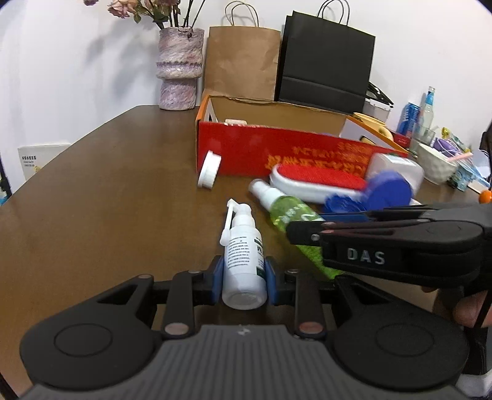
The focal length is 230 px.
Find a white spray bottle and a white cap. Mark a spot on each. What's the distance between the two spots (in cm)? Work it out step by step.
White spray bottle: pixel (243, 284), depth ≈ 12.0 cm
White cap: pixel (209, 171), depth ≈ 23.5 cm
Gap across the image ≈ 8.6 cm
Depth gap = 23.5 - 12.0 = 11.5 cm
Distance = √(gap across the image² + depth gap²) = √(8.6² + 11.5²) = 14.4 cm
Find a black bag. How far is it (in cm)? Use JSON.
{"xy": [325, 60], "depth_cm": 49.6}
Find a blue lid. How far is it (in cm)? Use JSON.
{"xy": [388, 189], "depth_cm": 21.5}
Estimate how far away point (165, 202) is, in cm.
23.2
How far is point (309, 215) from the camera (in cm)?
18.1
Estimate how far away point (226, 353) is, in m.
0.049
